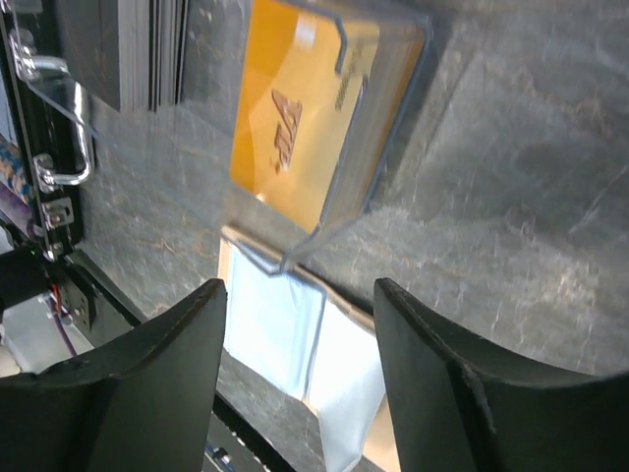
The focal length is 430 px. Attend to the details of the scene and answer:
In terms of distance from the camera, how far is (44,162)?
1.122ft

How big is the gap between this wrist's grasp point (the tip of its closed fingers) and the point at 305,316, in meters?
0.101

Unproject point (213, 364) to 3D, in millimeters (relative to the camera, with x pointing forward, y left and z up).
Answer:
(125, 30, -38)

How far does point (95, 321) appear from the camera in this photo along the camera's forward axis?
0.483m

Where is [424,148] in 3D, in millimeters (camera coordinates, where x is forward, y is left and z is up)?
(175, -45, 36)

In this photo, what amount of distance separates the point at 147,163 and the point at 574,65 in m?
0.263

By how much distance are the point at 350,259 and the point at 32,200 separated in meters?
0.304

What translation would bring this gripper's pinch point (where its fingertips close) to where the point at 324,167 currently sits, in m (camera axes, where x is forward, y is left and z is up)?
(0.018, -0.009, 0.045)

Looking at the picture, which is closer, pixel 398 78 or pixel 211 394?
pixel 211 394

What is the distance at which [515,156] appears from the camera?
0.155m

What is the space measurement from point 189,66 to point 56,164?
188 mm

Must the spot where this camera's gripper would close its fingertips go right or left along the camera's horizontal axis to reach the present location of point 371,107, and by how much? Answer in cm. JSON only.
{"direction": "right", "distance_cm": 2.6}

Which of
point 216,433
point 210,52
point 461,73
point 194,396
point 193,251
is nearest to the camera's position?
point 194,396

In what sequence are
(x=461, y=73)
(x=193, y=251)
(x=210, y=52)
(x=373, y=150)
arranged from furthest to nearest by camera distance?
(x=193, y=251) > (x=210, y=52) > (x=373, y=150) > (x=461, y=73)

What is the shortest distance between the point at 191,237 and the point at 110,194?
0.345ft

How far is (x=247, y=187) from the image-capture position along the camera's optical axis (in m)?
0.199

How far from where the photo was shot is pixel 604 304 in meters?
0.156

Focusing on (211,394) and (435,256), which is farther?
(435,256)

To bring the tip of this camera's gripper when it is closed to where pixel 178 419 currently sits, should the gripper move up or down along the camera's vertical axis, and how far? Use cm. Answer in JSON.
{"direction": "down", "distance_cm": 2.2}

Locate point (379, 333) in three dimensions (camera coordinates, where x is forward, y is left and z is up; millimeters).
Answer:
(139, -21, -32)

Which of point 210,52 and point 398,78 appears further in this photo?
point 210,52

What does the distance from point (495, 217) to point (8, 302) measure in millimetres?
512

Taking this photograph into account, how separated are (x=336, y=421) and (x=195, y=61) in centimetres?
22.3

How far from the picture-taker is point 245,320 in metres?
0.278

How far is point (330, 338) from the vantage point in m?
0.244

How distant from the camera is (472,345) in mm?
87

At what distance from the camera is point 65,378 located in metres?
0.063
